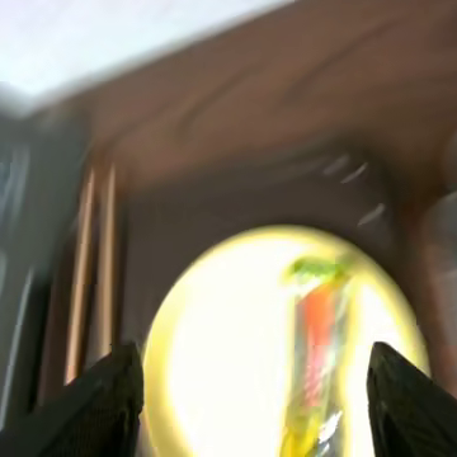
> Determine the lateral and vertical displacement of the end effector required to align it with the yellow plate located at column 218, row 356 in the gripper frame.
2.3 cm to the left, then 13.0 cm down.
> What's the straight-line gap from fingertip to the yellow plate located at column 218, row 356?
About 20.2 cm.
